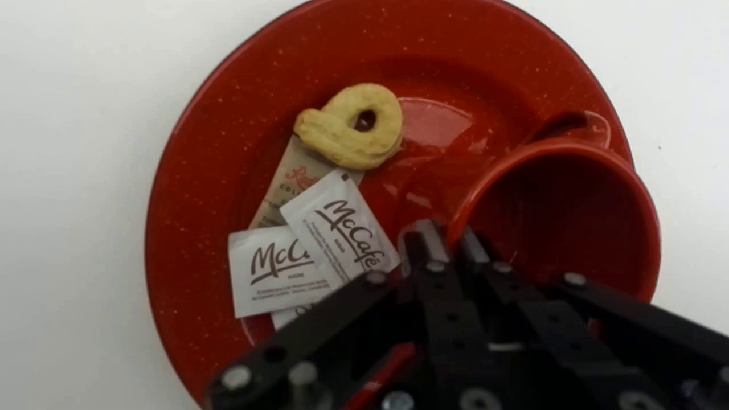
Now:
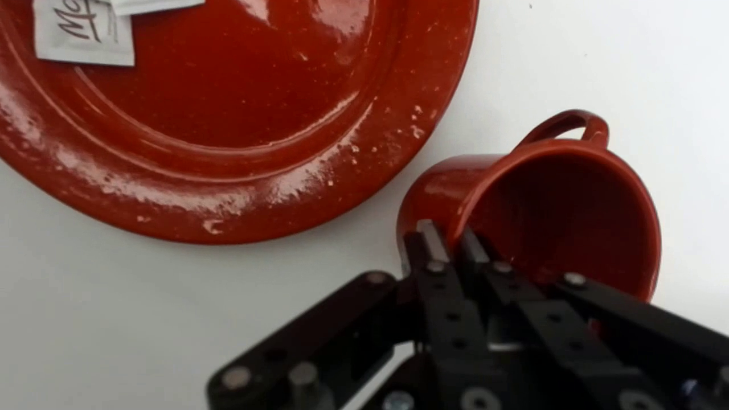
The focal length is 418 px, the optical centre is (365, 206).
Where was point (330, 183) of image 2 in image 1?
hidden
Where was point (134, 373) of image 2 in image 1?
out of view
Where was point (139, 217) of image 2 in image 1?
out of view
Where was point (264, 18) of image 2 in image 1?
hidden
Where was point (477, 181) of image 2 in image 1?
moved
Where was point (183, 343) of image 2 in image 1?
out of view
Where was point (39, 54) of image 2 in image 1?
hidden
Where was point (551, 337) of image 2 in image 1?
on the gripper
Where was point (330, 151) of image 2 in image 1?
hidden
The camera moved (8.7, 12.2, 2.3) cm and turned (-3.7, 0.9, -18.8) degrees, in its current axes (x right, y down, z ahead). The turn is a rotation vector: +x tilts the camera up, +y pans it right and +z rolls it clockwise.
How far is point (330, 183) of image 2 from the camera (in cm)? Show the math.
In image 1: hidden, so can't triangulate
Estimated depth ≈ 22.8 cm
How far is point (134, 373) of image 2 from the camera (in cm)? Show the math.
In image 1: out of view, so can't triangulate
Estimated depth ≈ 25.8 cm
